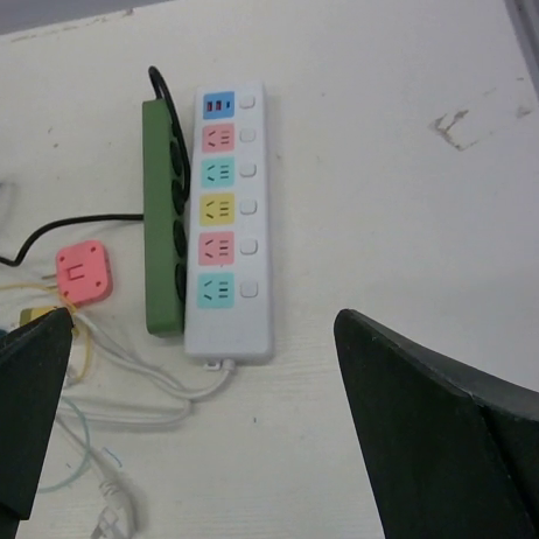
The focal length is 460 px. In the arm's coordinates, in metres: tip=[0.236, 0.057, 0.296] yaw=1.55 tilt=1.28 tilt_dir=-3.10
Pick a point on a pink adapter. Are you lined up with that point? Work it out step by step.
Pink adapter: pixel (82, 264)
Going straight down, the gripper lands at: (271, 407)
Offset right in the picture ≈ -0.188 m
Offset up in the picture ≈ 0.144 m
Picture right, in the arm's axes = (cos(yaw), sin(yaw)) = (cos(1.55), sin(1.55)) = (0.021, 1.000)
Picture up, in the arm's axes = (-sin(yaw), cos(yaw)) = (-1.000, 0.021)
Move = offset right · picture right + offset up · picture up = -0.188 · (0.021, 1.000) + 0.144 · (-1.000, 0.021) = (-0.148, -0.185) m
Target = tip + move = (0.236, 0.057) + (-0.148, -0.185) = (0.088, -0.128) m
Length of the move = √((-0.148)² + (-0.185)²) = 0.237 m
Lined up (within 0.02 m)? 0.237 ≥ 0.02, so no
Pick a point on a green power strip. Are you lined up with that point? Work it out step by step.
Green power strip: pixel (162, 162)
Going straight down, the gripper lands at: (271, 407)
Offset right in the picture ≈ -0.092 m
Offset up in the picture ≈ 0.229 m
Picture right, in the arm's axes = (cos(yaw), sin(yaw)) = (cos(1.55), sin(1.55)) = (0.021, 1.000)
Picture up, in the arm's axes = (-sin(yaw), cos(yaw)) = (-1.000, 0.021)
Move = offset right · picture right + offset up · picture up = -0.092 · (0.021, 1.000) + 0.229 · (-1.000, 0.021) = (-0.231, -0.087) m
Target = tip + move = (0.236, 0.057) + (-0.231, -0.087) = (0.005, -0.030) m
Length of the move = √((-0.231)² + (-0.087)²) = 0.247 m
Lined up (within 0.02 m)? 0.247 ≥ 0.02, so no
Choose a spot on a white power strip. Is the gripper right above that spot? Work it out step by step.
White power strip: pixel (229, 282)
Going straight down, the gripper lands at: (271, 407)
Offset right in the picture ≈ -0.031 m
Offset up in the picture ≈ 0.109 m
Picture right, in the arm's axes = (cos(yaw), sin(yaw)) = (cos(1.55), sin(1.55)) = (0.021, 1.000)
Picture up, in the arm's axes = (-sin(yaw), cos(yaw)) = (-1.000, 0.021)
Move = offset right · picture right + offset up · picture up = -0.031 · (0.021, 1.000) + 0.109 · (-1.000, 0.021) = (-0.110, -0.029) m
Target = tip + move = (0.236, 0.057) + (-0.110, -0.029) = (0.126, 0.028) m
Length of the move = √((-0.110)² + (-0.029)²) = 0.114 m
Lined up (within 0.02 m)? 0.114 ≥ 0.02, so no
